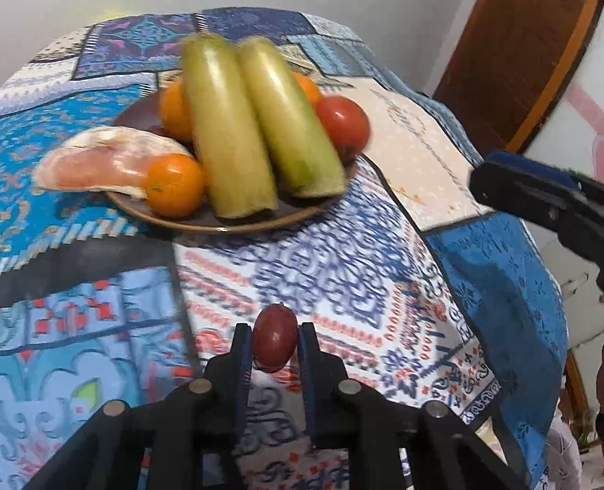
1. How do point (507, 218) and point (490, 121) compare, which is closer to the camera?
point (507, 218)
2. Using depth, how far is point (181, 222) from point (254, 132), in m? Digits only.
0.061
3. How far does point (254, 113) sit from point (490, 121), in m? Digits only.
1.983
